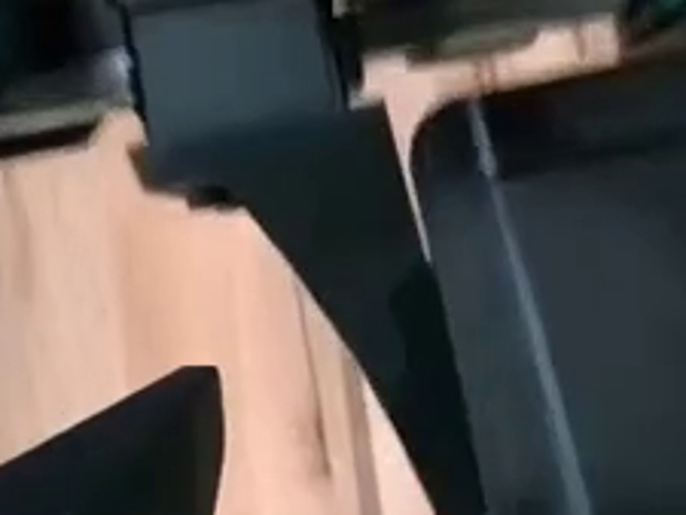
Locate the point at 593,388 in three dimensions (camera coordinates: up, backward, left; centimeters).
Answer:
(-1.0, -7.7, -2.0)

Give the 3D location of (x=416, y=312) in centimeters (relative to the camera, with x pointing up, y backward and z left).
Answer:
(-0.7, -12.1, -0.9)

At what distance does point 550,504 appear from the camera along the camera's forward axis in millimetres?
74

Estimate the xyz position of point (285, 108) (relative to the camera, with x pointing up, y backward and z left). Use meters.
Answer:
(0.017, -0.111, 0.006)

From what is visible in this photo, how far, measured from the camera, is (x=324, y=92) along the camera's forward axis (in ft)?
0.365

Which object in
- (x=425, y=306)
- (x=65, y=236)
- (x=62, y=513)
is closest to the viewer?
(x=62, y=513)

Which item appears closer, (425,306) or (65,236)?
(425,306)

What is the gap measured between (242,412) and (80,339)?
7.0cm

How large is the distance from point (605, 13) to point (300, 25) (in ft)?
0.150

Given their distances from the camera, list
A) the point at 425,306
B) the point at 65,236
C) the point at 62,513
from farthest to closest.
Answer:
the point at 65,236 → the point at 425,306 → the point at 62,513

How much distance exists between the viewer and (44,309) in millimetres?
392

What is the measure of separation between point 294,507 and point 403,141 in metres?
0.143

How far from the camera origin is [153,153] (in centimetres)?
11.1

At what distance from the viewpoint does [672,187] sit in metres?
0.083

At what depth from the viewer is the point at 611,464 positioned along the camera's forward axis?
74 millimetres

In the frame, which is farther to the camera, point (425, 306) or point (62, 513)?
point (425, 306)

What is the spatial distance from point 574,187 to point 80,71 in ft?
0.220

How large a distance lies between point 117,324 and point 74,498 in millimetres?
318

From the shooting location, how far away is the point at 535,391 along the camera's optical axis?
0.078 m

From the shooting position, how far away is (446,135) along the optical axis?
0.088 meters

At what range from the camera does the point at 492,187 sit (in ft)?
0.276

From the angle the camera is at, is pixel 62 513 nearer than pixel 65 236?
Yes
